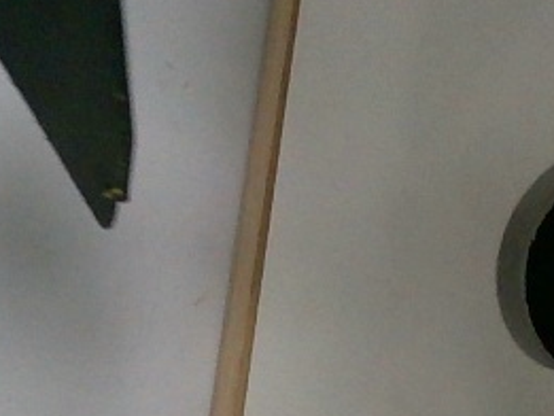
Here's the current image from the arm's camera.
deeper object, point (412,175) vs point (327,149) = point (327,149)
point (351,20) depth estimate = 8.7 inches
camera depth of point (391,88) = 7.8 inches
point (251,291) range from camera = 9.0 inches
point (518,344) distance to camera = 5.9 inches
